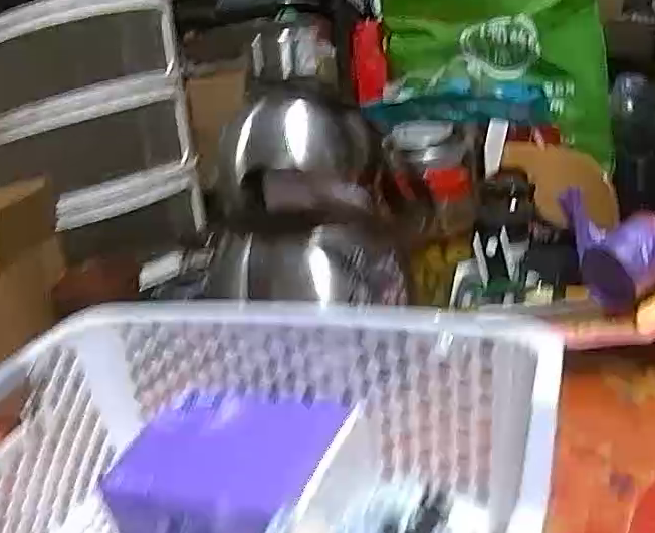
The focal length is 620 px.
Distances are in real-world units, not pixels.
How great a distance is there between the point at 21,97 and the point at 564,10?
0.83m

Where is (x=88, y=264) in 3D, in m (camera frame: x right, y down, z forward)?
(-0.231, -0.010, 0.574)

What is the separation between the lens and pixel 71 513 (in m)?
0.36

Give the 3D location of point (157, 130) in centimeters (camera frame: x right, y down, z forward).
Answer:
(-17.3, -14.7, 61.6)

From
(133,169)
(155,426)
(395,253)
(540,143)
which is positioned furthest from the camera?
(540,143)

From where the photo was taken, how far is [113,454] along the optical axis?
400mm

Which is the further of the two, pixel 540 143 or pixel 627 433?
pixel 540 143

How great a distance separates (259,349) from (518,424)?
15.4cm

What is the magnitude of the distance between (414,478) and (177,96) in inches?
19.02

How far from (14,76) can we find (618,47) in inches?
37.98

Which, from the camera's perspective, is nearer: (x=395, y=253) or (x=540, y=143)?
(x=395, y=253)

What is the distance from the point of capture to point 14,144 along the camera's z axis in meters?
0.56

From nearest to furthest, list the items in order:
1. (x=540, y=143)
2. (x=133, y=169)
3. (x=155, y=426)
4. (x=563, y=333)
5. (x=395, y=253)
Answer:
1. (x=155, y=426)
2. (x=395, y=253)
3. (x=563, y=333)
4. (x=133, y=169)
5. (x=540, y=143)

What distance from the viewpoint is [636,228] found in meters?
0.54

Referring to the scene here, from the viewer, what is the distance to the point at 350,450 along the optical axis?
1.005 feet

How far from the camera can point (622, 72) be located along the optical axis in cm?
99.9

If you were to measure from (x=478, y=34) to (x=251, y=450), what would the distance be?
882 millimetres

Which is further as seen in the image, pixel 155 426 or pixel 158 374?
pixel 158 374

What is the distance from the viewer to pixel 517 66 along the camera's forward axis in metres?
0.96

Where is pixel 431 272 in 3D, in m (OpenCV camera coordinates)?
(0.092, 0.004, 0.545)

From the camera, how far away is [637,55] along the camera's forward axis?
38.62 inches

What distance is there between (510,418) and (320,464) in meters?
0.10

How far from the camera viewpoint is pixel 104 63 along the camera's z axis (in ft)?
1.84
